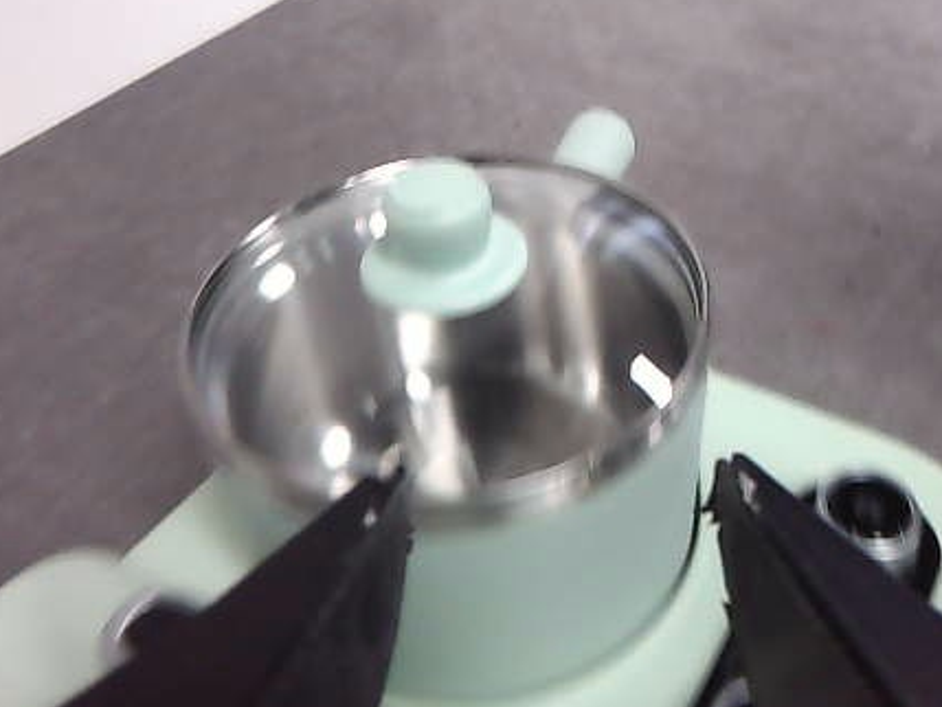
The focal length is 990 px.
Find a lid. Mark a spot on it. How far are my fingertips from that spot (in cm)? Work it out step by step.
Where the fingertips would meet: pixel (571, 491), depth: about 12.3 cm
Lid: pixel (471, 299), depth: about 28.0 cm
Ahead = object depth - fingertip depth = 28.0 - 12.3 = 15.7 cm
Right of the fingertips: about -2.7 cm
Down from the fingertips: about -1.6 cm
Straight-line distance = sqrt(ahead^2 + right^2 + down^2) = sqrt(15.7^2 + (-2.7)^2 + (-1.6)^2) = 16.0 cm
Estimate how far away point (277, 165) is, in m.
0.64
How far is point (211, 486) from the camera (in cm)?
36.4
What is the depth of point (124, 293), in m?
0.55
